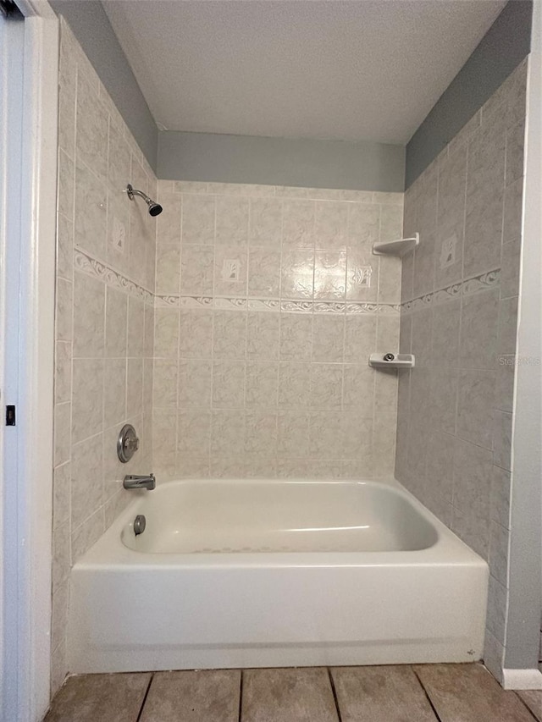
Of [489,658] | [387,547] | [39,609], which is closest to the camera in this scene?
[39,609]

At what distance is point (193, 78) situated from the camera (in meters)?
1.31

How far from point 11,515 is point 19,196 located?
2.67 ft

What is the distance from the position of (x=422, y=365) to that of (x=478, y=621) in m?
0.95

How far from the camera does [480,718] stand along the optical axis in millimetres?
877

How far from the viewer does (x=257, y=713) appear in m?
0.88

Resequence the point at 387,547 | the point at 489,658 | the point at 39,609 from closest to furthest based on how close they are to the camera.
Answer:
1. the point at 39,609
2. the point at 489,658
3. the point at 387,547

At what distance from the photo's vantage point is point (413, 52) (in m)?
1.17

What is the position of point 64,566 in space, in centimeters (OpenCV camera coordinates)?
(-61, 61, 94)

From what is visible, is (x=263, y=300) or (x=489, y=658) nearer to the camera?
(x=489, y=658)

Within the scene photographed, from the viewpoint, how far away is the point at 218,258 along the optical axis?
1679 mm

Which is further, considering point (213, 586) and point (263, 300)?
point (263, 300)

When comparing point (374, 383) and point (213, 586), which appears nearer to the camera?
point (213, 586)

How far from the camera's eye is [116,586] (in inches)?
38.3

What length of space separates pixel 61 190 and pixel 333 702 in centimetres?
164

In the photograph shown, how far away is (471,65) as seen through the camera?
117 cm

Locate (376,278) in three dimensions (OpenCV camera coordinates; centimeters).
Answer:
(57, -45, 173)

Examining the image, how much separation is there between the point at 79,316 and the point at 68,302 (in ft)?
0.21

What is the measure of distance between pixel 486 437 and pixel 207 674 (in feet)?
3.82

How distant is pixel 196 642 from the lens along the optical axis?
0.98 meters

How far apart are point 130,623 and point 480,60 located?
221 centimetres

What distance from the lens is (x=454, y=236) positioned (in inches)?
49.8

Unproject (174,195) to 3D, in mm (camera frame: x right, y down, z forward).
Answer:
(-506, -862, 1657)
